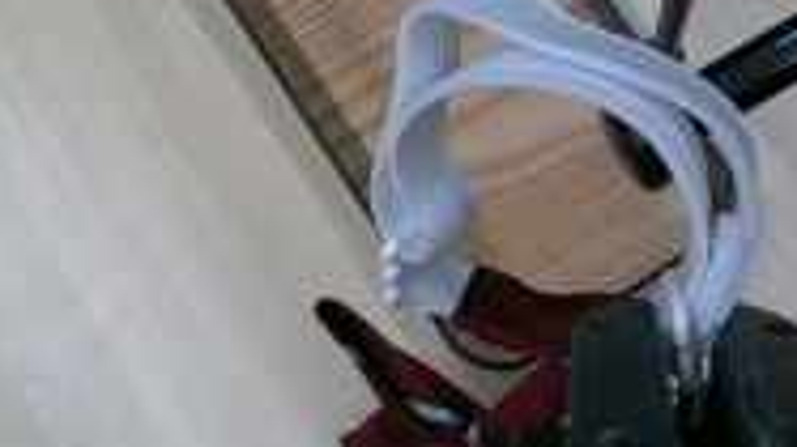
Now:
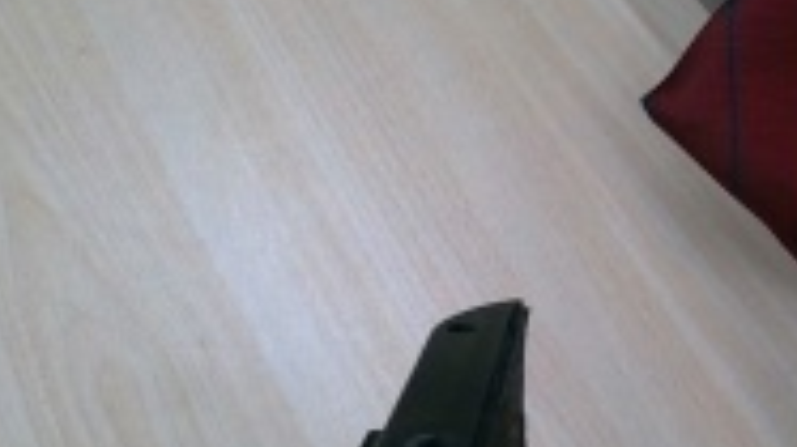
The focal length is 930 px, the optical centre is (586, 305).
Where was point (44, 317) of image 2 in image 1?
out of view
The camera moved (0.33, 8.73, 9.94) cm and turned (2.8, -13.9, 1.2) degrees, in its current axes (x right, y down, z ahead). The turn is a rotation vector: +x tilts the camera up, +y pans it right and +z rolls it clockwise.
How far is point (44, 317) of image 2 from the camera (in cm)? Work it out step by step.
Same point in image 1: out of view, so can't triangulate
Depth ≈ 21.8 cm
